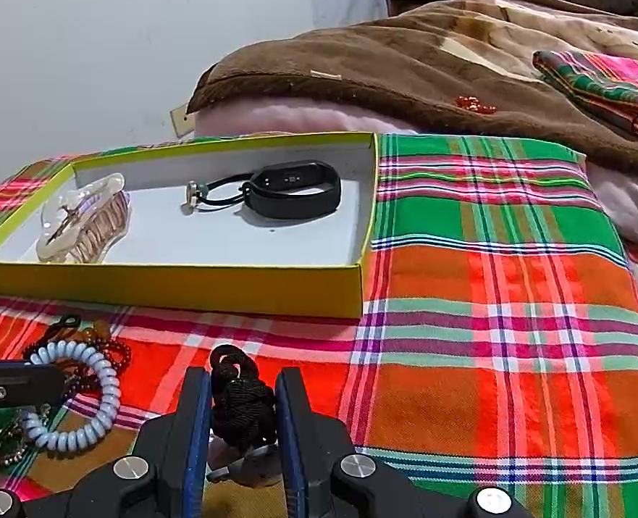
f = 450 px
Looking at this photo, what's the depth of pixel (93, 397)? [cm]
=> 19 cm
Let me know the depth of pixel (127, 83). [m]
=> 1.06 m
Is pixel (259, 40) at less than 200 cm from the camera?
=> Yes
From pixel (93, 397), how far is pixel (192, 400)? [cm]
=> 13 cm
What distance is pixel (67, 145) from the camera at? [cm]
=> 97 cm
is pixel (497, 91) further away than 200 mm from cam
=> Yes
